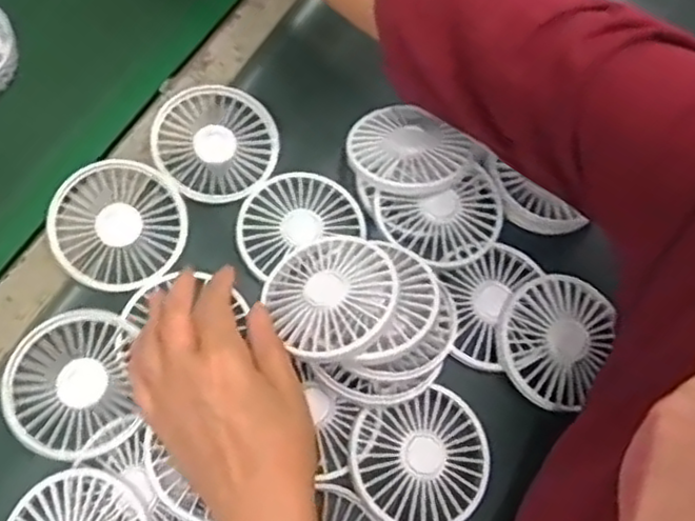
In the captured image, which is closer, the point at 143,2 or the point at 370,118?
the point at 370,118

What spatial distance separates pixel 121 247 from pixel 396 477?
22.9cm

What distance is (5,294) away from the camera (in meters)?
0.458

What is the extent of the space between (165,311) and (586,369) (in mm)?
271

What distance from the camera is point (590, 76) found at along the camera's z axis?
0.345 meters

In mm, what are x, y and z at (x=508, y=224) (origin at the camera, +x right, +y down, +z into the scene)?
(115, -26, 524)

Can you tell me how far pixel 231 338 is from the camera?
0.385 meters

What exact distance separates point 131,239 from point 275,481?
0.200m

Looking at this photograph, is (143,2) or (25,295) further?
(143,2)

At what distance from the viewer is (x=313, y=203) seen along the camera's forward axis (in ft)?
1.663

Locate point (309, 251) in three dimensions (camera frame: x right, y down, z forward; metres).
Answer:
(-0.026, -0.006, 0.472)

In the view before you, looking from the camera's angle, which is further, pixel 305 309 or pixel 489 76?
pixel 305 309

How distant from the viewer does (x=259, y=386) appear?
1.235 ft

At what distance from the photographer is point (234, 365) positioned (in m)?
0.372

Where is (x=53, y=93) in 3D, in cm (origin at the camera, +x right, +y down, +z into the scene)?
(-29.7, -16.9, 69.3)

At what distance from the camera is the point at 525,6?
1.259 ft

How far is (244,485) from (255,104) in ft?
0.908

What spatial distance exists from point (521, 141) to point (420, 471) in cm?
20.4

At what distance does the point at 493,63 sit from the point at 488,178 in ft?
0.434

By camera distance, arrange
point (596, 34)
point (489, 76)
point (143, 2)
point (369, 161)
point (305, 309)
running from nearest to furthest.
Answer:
point (596, 34), point (489, 76), point (305, 309), point (369, 161), point (143, 2)

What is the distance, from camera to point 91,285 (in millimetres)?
456

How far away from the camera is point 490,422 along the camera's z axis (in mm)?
483

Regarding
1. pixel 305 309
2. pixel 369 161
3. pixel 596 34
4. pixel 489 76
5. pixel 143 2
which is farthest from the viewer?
pixel 143 2
